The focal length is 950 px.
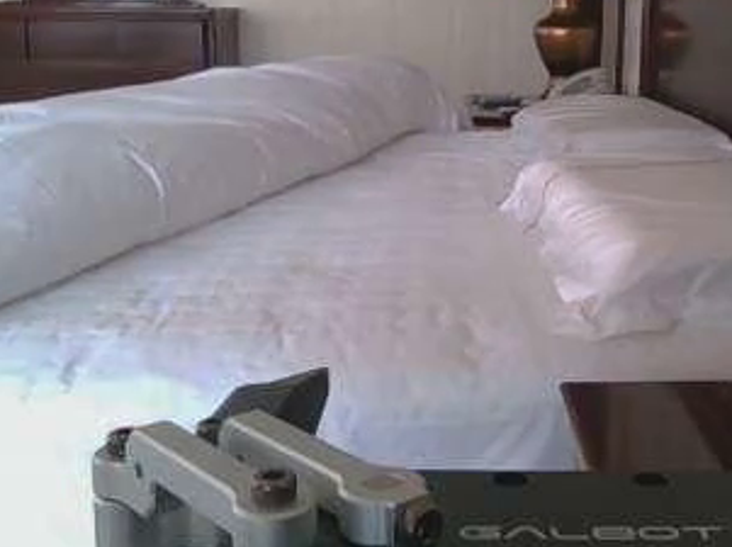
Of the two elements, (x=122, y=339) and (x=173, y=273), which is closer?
(x=122, y=339)

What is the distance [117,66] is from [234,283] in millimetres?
3015

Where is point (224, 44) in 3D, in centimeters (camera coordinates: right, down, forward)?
(-60.7, -100.1, 421.0)

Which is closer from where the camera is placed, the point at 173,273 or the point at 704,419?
the point at 704,419

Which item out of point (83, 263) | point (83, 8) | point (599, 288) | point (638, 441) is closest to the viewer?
point (638, 441)

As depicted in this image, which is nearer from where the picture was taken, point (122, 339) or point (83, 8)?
point (122, 339)

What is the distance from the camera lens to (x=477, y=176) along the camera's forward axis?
2015 millimetres

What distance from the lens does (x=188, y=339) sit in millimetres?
1085

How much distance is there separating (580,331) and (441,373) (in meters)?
0.163

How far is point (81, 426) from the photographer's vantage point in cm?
100.1

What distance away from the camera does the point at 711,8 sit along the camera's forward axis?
2031 millimetres

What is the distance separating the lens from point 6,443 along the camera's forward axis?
1007mm

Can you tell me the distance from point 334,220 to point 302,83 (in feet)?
1.610

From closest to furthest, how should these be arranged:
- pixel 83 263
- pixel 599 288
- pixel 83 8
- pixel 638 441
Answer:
pixel 638 441 → pixel 599 288 → pixel 83 263 → pixel 83 8

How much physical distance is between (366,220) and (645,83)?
136.9 centimetres

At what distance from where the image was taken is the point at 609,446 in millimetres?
764

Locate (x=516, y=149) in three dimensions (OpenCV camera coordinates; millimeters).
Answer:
(372, -305, 2315)

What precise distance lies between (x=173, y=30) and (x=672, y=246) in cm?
331.1

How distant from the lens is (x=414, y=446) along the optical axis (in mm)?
981

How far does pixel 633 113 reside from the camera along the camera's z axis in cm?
215.6

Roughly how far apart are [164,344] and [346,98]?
3.743 feet

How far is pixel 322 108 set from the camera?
2.009m

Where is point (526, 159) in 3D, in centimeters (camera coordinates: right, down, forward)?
(36.9, -26.2, 215.8)
